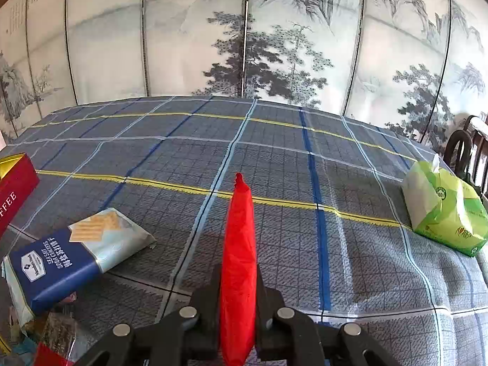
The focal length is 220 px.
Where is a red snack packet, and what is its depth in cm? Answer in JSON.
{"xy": [238, 281], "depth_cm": 8.5}
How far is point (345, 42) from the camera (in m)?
0.619
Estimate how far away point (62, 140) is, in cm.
32.4
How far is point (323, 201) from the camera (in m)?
0.208
